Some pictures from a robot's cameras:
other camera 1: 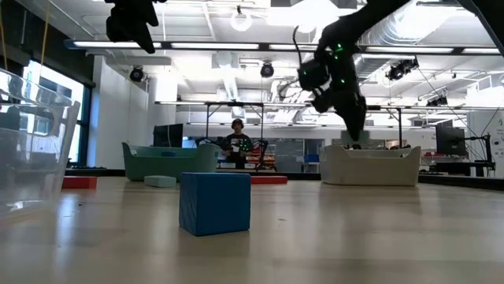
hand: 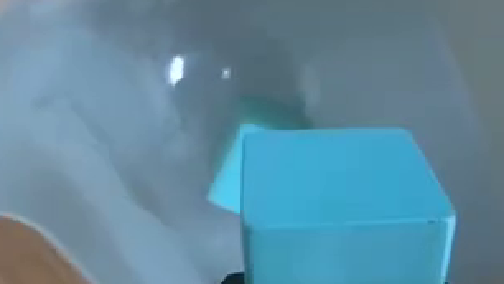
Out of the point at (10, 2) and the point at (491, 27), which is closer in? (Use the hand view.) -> The point at (491, 27)
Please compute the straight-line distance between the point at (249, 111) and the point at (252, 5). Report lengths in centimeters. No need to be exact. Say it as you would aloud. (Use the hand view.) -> Four centimetres
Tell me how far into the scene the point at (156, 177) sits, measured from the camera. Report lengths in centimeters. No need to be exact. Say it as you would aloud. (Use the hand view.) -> Twenty-one centimetres
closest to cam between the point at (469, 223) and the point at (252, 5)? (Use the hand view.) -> The point at (252, 5)
